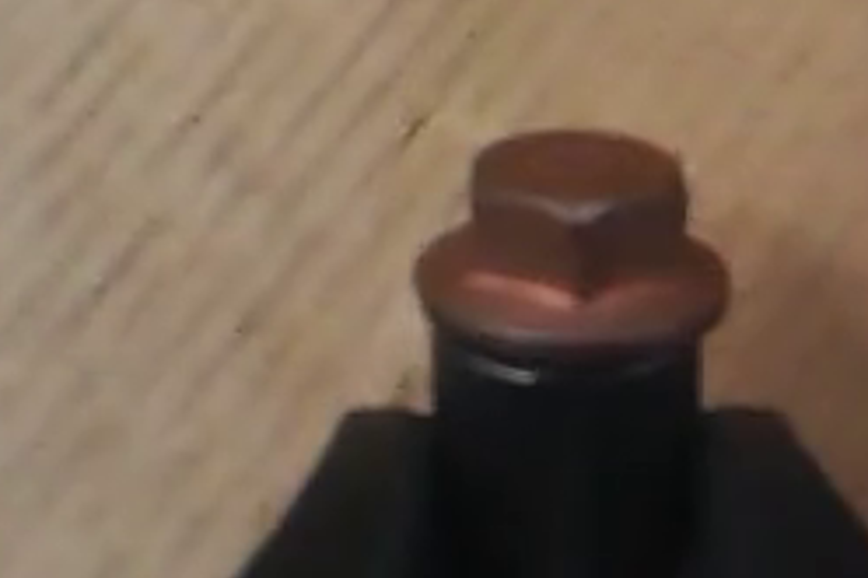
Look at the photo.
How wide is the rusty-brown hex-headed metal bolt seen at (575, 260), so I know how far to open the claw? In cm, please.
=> roughly 1.7 centimeters
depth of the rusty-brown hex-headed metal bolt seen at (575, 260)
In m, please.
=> roughly 0.102 meters
